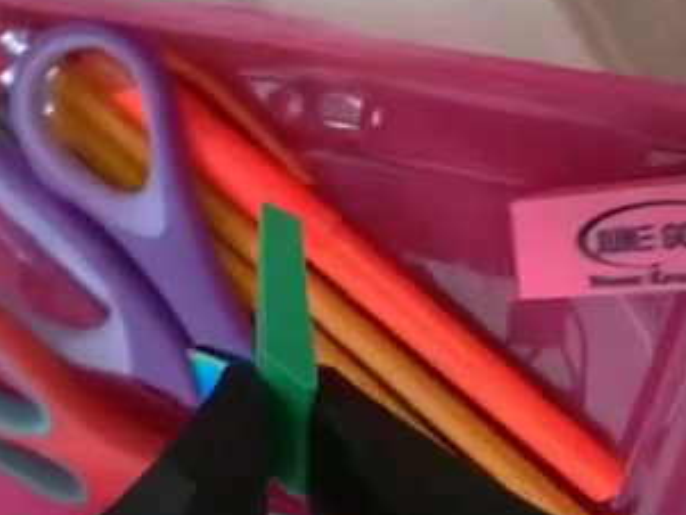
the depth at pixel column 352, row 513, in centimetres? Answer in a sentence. Looking through the camera, pixel column 352, row 513 is about 7.8cm away.
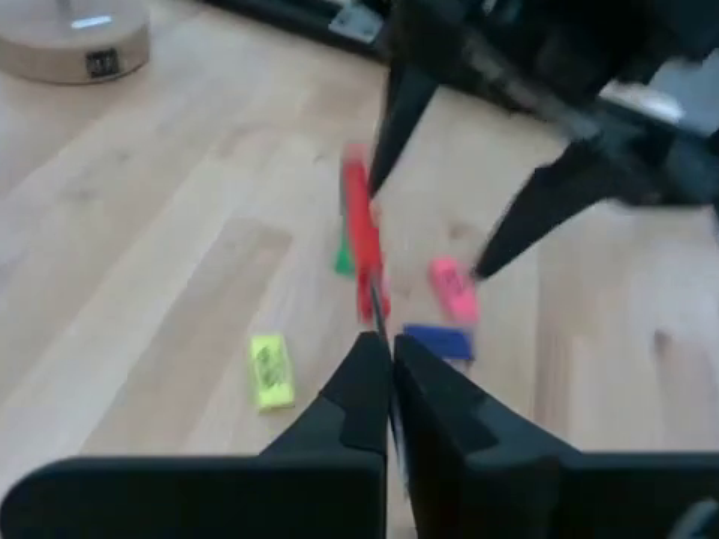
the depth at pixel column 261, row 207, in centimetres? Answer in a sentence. Looking through the camera, pixel column 261, row 207 is about 36.4cm away.
